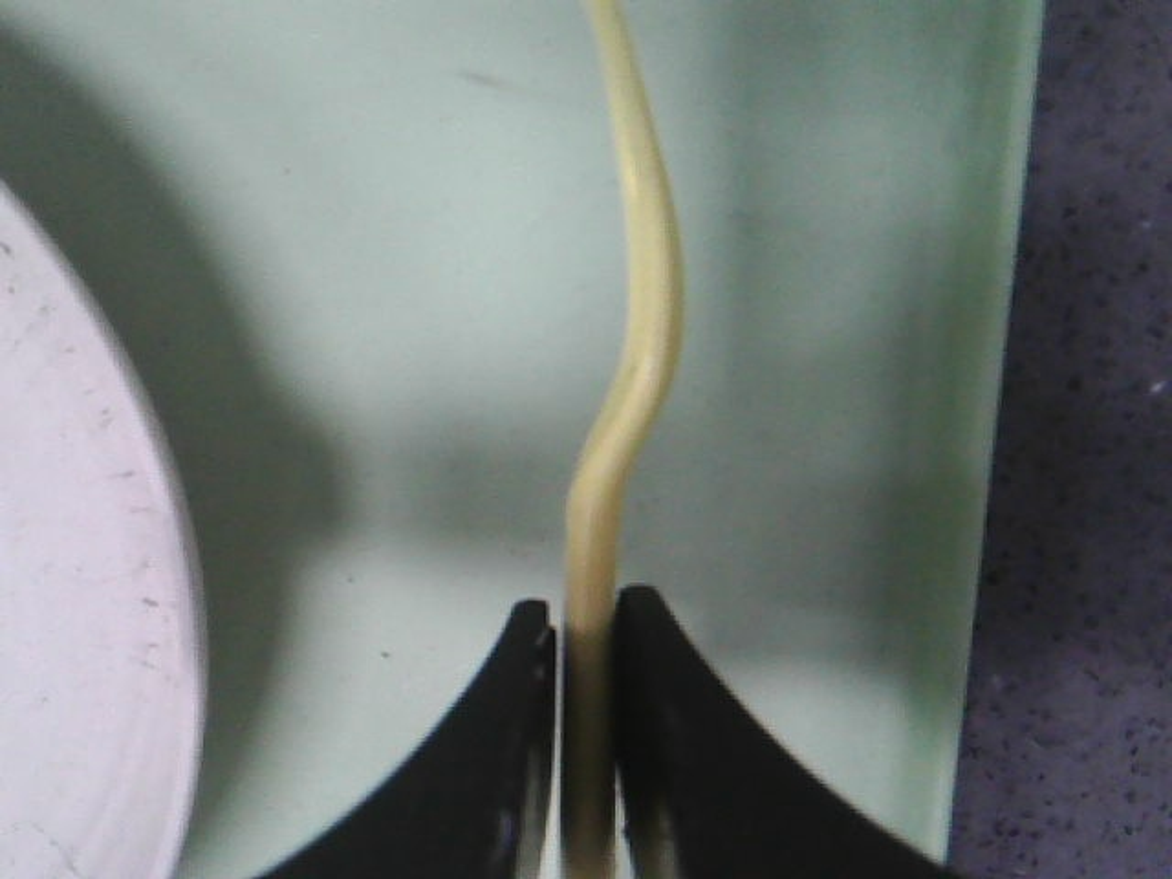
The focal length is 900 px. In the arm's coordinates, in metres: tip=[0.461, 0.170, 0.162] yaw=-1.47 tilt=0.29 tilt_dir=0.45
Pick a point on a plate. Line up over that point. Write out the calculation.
Plate: pixel (99, 585)
Spot straight below the gripper: (625, 581)
Offset right in the image ≈ -0.087 m
Offset up in the image ≈ 0.003 m
Image right, in the arm's axes = (cos(yaw), sin(yaw)) = (cos(-1.47), sin(-1.47)) = (0.101, -0.995)
Image up, in the arm's axes = (-sin(yaw), cos(yaw)) = (0.995, 0.101)
Move = offset right × image right + offset up × image up = -0.087 × (0.101, -0.995) + 0.003 × (0.995, 0.101) = (-0.006, 0.087) m
Target = tip + move = (0.461, 0.170) + (-0.006, 0.087) = (0.455, 0.257) m
Distance to move = √((-0.006)² + 0.087²) = 0.087 m
Already lined up (within 0.02 m)? 0.087 ≥ 0.02, so no
